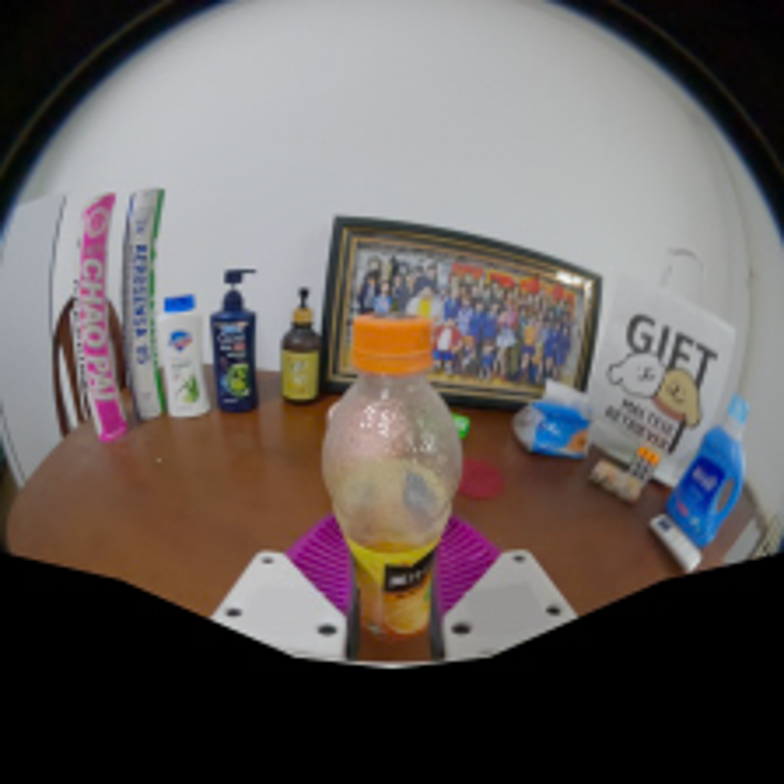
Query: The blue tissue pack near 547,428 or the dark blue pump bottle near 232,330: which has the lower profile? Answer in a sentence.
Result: The one that's less tall is the blue tissue pack.
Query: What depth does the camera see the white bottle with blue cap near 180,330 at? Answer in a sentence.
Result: From the lens, the white bottle with blue cap near 180,330 is about 15.3 inches away.
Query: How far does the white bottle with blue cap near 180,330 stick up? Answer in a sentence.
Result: As it sits, the white bottle with blue cap near 180,330 is 7.8 inches tall.
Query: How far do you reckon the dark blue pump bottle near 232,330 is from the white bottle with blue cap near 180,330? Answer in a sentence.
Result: The distance separating the dark blue pump bottle near 232,330 and the white bottle with blue cap near 180,330 is roughly 3.6 inches.
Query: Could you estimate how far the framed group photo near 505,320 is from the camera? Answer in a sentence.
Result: In this image, the depth of the framed group photo near 505,320 is roughly 23.7 inches.
